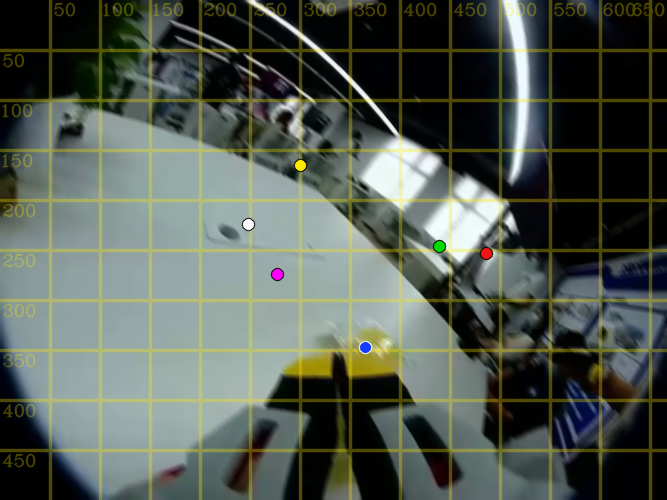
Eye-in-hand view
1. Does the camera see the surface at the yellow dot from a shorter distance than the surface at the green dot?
Yes
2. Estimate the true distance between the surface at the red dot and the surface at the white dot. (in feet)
Roughly 4 feet.
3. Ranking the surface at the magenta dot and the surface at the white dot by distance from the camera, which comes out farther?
The surface at the white dot, it's more distant.
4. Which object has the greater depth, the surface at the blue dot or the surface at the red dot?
The surface at the red dot is further away.
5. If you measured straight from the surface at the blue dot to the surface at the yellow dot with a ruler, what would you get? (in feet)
approx 10 feet
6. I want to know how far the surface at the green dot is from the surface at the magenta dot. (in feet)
16 feet
